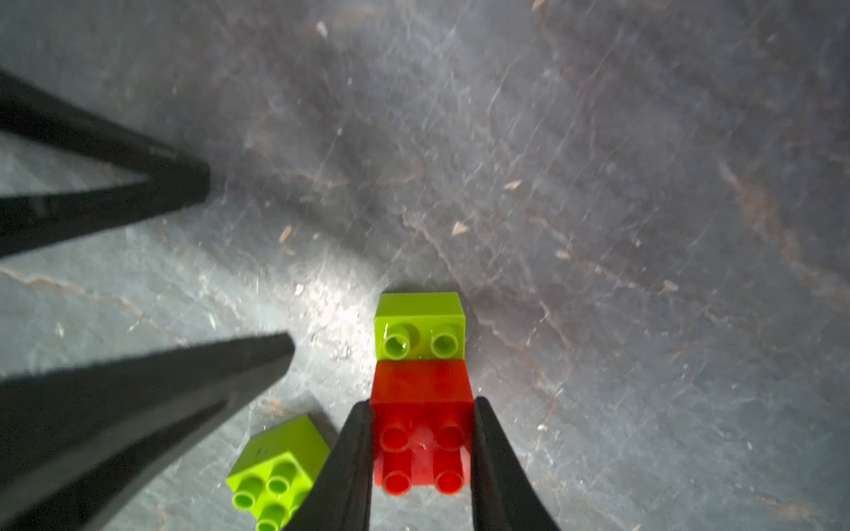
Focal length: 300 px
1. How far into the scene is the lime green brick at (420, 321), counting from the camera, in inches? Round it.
About 4 inches from the camera.
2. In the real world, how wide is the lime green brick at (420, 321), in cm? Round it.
About 3 centimetres, judging by the image.
